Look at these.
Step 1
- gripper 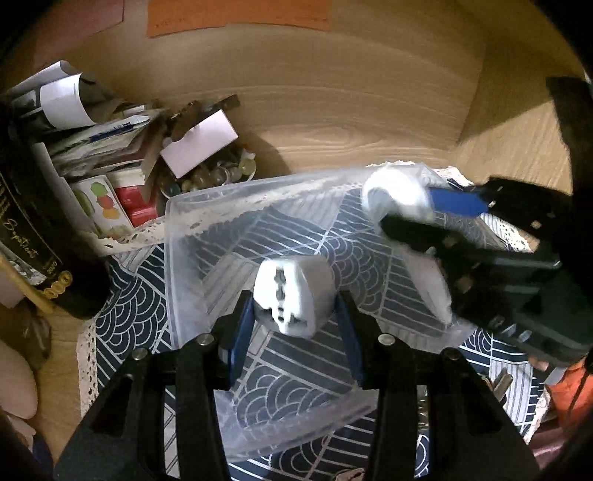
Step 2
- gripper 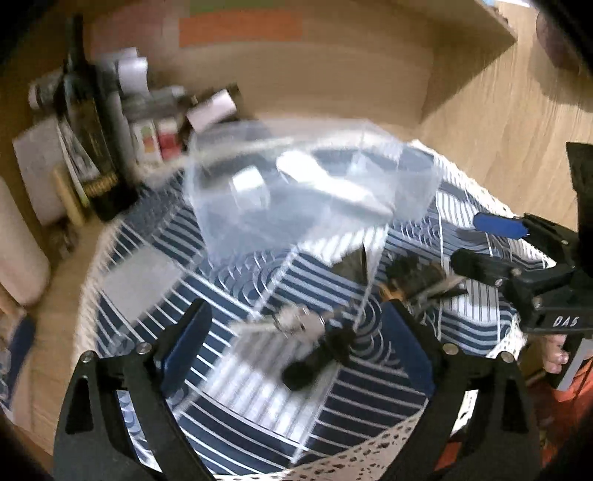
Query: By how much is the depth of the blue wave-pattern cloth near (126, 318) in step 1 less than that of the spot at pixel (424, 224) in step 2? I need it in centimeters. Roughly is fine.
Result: 11 centimeters
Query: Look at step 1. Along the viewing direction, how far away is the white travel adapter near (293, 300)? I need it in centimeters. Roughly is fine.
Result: 9 centimeters
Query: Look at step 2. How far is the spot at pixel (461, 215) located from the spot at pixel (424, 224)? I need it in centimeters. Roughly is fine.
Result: 9 centimeters
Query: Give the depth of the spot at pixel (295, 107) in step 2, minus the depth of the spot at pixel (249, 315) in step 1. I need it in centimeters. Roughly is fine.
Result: 28 centimeters
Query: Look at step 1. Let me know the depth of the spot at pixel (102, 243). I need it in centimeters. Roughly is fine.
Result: 16 centimeters
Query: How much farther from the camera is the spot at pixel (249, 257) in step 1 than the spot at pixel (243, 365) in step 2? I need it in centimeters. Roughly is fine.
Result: 7 centimeters
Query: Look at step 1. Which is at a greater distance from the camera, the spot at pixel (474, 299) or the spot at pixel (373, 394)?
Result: the spot at pixel (373, 394)
